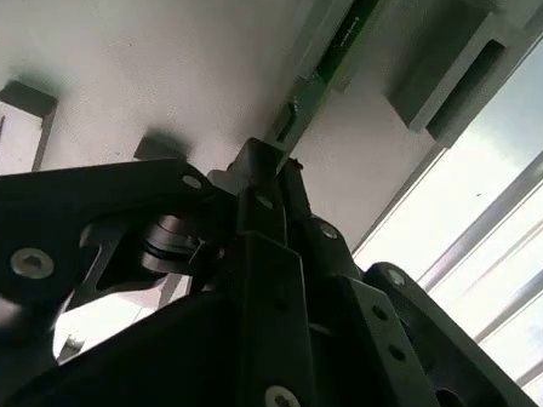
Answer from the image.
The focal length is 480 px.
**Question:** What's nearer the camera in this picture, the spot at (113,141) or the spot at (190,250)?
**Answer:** the spot at (190,250)

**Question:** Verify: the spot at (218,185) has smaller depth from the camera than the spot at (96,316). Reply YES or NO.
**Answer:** YES

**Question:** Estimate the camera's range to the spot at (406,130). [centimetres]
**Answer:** approximately 16.2 cm

